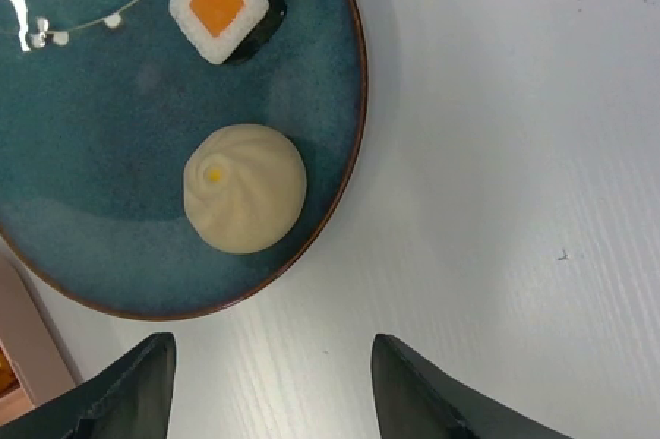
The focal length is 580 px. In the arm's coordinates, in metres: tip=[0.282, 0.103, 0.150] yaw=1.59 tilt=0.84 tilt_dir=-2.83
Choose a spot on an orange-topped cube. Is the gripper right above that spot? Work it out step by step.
Orange-topped cube: at (224, 3)
Where the gripper would land: (362, 289)
Offset right in the image ≈ -0.054 m
Offset up in the image ≈ 0.129 m
Image right, in the arm's axes = (cos(yaw), sin(yaw)) = (cos(1.59), sin(1.59)) = (-0.019, 1.000)
Image up, in the arm's axes = (-sin(yaw), cos(yaw)) = (-1.000, -0.019)
Move = offset right × image right + offset up × image up = -0.054 × (-0.019, 1.000) + 0.129 × (-1.000, -0.019) = (-0.128, -0.056) m
New position = tip + move = (0.282, 0.103) + (-0.128, -0.056) = (0.154, 0.047) m
Distance to move = √((-0.128)² + (-0.056)²) = 0.140 m
Lined up (within 0.02 m)? 0.140 ≥ 0.02, so no
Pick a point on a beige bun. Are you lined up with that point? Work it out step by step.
Beige bun: at (245, 188)
Where the gripper would land: (362, 289)
Offset right in the image ≈ -0.041 m
Offset up in the image ≈ 0.048 m
Image right, in the arm's axes = (cos(yaw), sin(yaw)) = (cos(1.59), sin(1.59)) = (-0.019, 1.000)
Image up, in the arm's axes = (-sin(yaw), cos(yaw)) = (-1.000, -0.019)
Move = offset right × image right + offset up × image up = -0.041 × (-0.019, 1.000) + 0.048 × (-1.000, -0.019) = (-0.047, -0.042) m
New position = tip + move = (0.282, 0.103) + (-0.047, -0.042) = (0.235, 0.061) m
Distance to move = √((-0.047)² + (-0.042)²) = 0.063 m
Lined up (within 0.02 m)? 0.063 ≥ 0.02, so no
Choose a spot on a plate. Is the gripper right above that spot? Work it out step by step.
Plate: at (68, 106)
Where the gripper would land: (362, 289)
Offset right in the image ≈ -0.154 m
Offset up in the image ≈ 0.097 m
Image right, in the arm's axes = (cos(yaw), sin(yaw)) = (cos(1.59), sin(1.59)) = (-0.019, 1.000)
Image up, in the arm's axes = (-sin(yaw), cos(yaw)) = (-1.000, -0.019)
Move = offset right × image right + offset up × image up = -0.154 × (-0.019, 1.000) + 0.097 × (-1.000, -0.019) = (-0.094, -0.156) m
New position = tip + move = (0.282, 0.103) + (-0.094, -0.156) = (0.188, -0.053) m
Distance to move = √((-0.094)² + (-0.156)²) = 0.182 m
Lined up (within 0.02 m)? 0.182 ≥ 0.02, so no
